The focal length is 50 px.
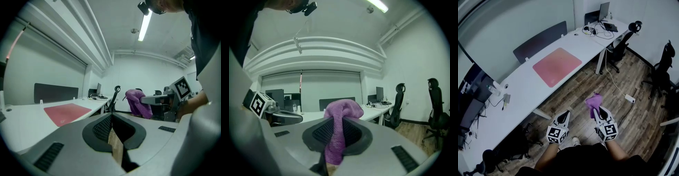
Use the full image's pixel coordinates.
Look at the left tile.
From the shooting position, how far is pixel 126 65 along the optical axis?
2.417m

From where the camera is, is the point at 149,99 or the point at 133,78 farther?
the point at 133,78

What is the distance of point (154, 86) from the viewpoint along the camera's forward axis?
6.747 ft

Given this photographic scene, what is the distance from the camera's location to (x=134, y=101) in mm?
193

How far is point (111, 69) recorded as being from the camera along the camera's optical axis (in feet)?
8.301

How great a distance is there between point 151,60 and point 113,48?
2055 millimetres

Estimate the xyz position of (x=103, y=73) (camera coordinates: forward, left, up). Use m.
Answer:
(2.538, 0.393, 0.700)

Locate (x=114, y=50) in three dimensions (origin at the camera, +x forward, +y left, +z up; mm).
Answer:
(2090, -177, 1722)

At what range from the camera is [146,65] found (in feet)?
7.238

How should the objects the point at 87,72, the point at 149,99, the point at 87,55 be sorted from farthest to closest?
the point at 87,72 → the point at 87,55 → the point at 149,99

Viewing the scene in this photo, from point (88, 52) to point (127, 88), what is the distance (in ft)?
6.633

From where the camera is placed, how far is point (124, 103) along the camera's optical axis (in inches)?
89.55

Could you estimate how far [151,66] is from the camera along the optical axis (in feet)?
7.072

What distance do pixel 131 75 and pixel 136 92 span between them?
2.356 metres

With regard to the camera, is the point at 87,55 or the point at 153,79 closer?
the point at 87,55

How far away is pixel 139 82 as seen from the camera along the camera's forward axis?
7.278 ft

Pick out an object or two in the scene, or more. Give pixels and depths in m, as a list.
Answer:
- purple cloth [139,102]: 0.189 m

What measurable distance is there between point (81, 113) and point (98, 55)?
1786mm
